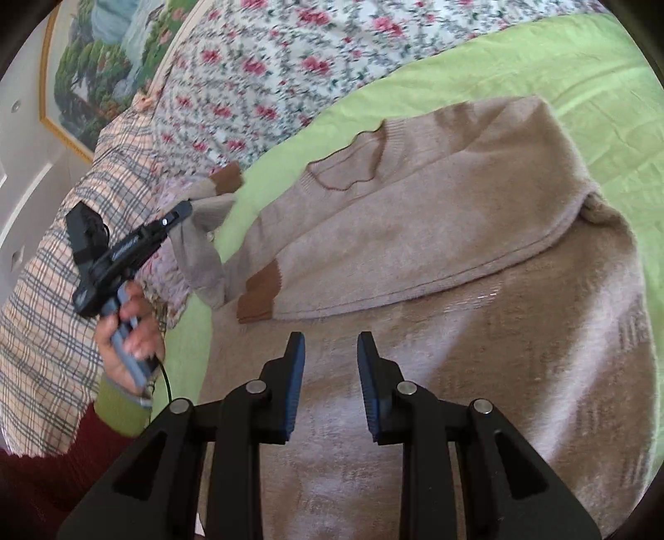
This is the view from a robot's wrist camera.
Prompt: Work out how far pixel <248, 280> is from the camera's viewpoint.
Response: I'd estimate 14.4 inches.

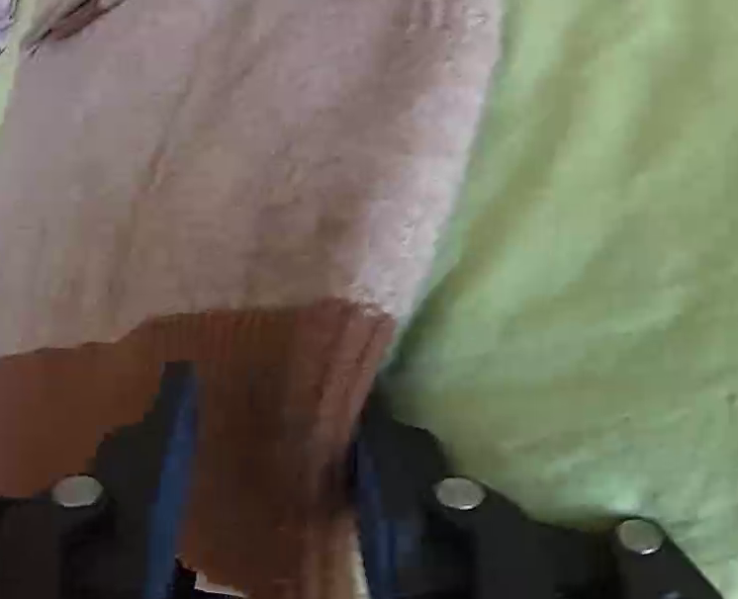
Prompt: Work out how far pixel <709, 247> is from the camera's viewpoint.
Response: I'd estimate 3.2 inches.

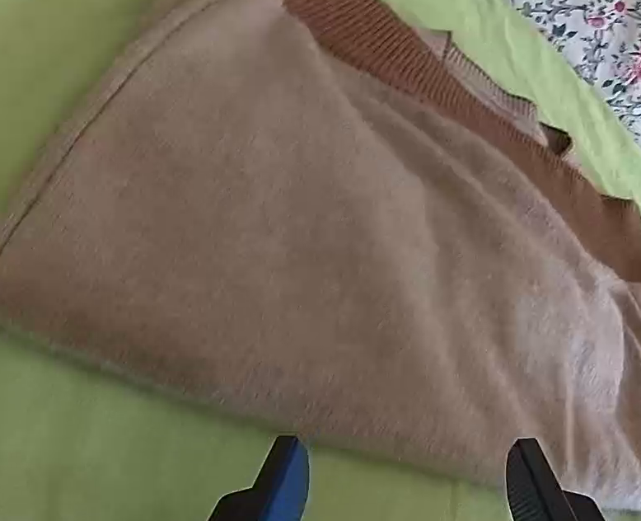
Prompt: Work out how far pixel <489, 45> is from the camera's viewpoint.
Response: I'd estimate 16.6 inches.

